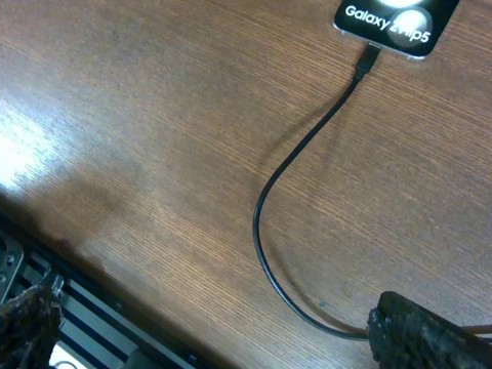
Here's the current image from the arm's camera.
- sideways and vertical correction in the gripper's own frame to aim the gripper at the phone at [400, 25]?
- right: 12.7 centimeters / up: 7.6 centimeters
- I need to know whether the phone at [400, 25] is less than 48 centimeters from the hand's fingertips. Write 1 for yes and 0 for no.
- 1
